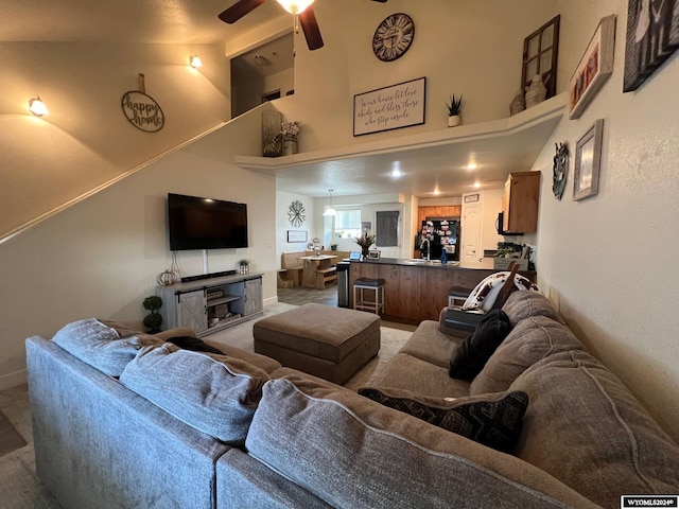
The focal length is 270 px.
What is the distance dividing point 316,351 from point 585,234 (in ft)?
6.55

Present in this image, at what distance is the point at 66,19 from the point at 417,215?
727 cm

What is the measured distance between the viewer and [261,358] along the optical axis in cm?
173

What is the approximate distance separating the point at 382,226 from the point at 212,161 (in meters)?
4.87

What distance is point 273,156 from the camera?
4523 mm

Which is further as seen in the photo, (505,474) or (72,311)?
(72,311)

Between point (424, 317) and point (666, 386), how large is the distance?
10.5 feet

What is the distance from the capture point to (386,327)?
3.89m

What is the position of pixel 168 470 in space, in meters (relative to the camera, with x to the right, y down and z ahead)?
(-0.50, 0.63, 0.78)

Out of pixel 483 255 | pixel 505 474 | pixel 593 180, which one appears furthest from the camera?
pixel 483 255

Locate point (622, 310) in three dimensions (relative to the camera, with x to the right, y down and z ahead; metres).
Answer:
(1.16, 0.23, 1.10)

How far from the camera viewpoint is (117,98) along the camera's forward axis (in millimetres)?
3707

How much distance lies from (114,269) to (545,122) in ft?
15.6

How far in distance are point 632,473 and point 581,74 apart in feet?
7.09

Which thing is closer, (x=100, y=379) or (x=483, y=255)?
(x=100, y=379)

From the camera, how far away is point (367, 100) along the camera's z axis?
12.7 ft

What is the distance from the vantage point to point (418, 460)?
0.51 m

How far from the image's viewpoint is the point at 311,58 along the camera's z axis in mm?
4336

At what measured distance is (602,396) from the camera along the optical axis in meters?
0.72

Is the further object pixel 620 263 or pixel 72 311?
pixel 72 311

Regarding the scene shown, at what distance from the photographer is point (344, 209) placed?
325 inches

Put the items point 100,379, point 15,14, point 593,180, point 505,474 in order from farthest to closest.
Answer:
point 15,14, point 593,180, point 100,379, point 505,474

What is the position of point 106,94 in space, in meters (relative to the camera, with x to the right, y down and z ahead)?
(-3.15, -2.16, 3.61)
